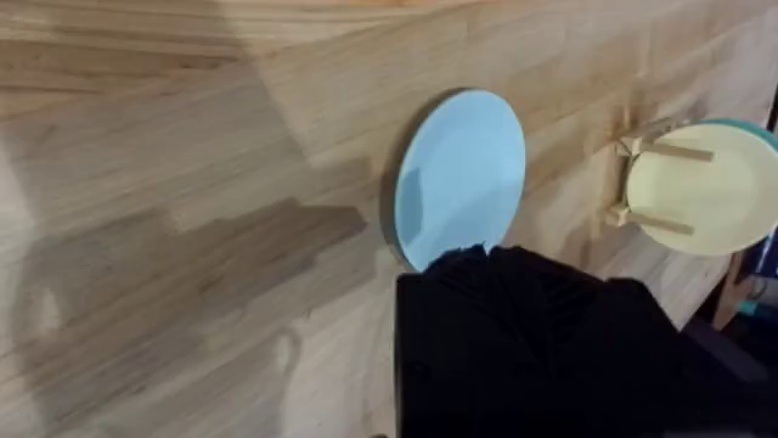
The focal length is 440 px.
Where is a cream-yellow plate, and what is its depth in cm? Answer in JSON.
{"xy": [704, 189], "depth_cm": 37.8}
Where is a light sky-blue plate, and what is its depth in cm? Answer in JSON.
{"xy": [462, 177], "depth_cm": 26.7}
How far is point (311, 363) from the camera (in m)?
0.238
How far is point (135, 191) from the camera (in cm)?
16.0
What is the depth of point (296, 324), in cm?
22.3
